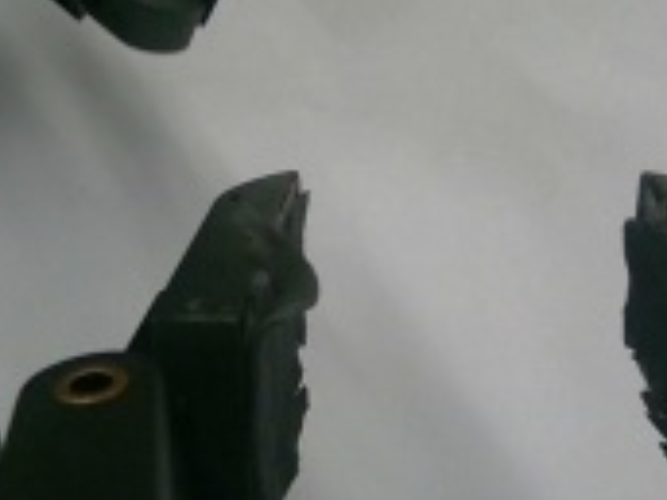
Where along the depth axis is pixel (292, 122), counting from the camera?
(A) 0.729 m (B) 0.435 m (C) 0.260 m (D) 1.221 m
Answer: (C)
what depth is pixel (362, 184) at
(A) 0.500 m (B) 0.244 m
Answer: (B)
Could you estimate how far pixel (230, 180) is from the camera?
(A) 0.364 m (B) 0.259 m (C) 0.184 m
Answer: (B)
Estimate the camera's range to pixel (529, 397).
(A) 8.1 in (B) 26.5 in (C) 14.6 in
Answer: (A)
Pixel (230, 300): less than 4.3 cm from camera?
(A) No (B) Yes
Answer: (A)
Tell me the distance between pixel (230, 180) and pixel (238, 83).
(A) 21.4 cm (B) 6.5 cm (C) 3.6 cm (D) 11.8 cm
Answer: (C)
